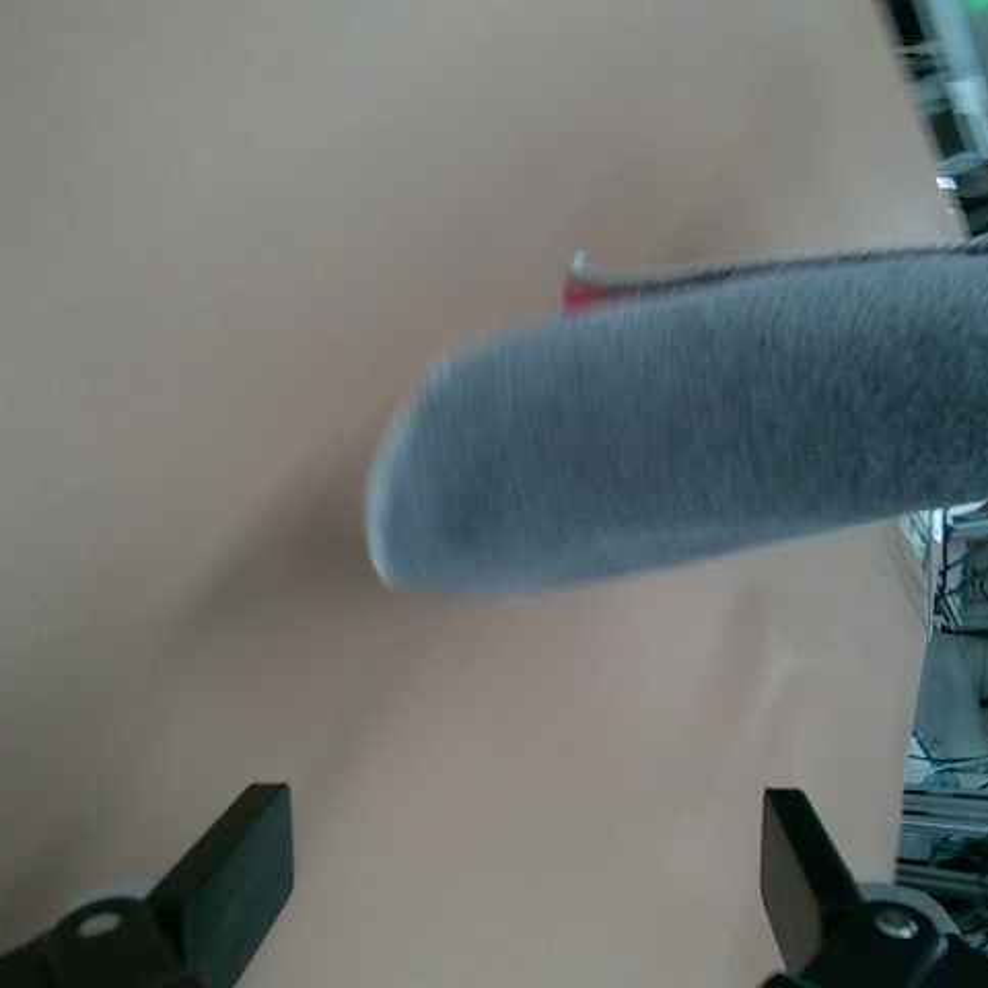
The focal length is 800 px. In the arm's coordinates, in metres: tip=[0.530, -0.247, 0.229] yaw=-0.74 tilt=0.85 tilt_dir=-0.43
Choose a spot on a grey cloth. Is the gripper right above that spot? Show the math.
Grey cloth: pixel (678, 427)
Going straight down, the gripper lands at: (133, 721)
Error right in the picture ≈ 0.061 m
Error up in the picture ≈ 0.090 m
Picture right, in the arm's axes = (cos(yaw), sin(yaw)) = (cos(-0.74), sin(-0.74)) = (0.738, -0.674)
Picture up, in the arm's axes = (-sin(yaw), cos(yaw)) = (0.674, 0.738)
Move = error right · picture right + error up · picture up = 0.061 · (0.738, -0.674) + 0.090 · (0.674, 0.738) = (0.106, 0.025) m
Target = tip + move = (0.530, -0.247) + (0.106, 0.025) = (0.636, -0.222) m
Length of the move = √(0.106² + 0.025²) = 0.109 m
Lined up (within 0.02 m)? 0.109 ≥ 0.02, so no
